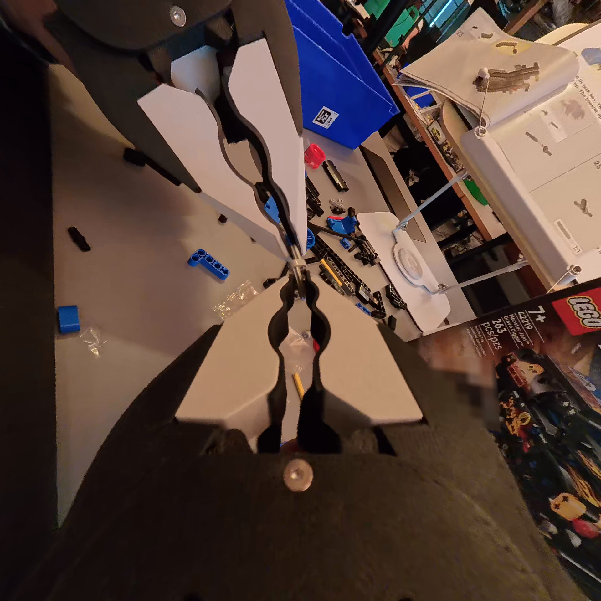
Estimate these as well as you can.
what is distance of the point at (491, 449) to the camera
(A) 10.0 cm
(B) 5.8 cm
B
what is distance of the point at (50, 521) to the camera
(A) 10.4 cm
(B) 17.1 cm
A
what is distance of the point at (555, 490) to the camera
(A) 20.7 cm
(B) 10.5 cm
A
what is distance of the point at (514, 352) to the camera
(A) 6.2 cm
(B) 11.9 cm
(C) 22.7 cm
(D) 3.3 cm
C
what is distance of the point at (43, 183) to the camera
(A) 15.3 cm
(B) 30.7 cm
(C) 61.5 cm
A
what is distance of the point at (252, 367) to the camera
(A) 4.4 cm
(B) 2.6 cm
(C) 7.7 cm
C
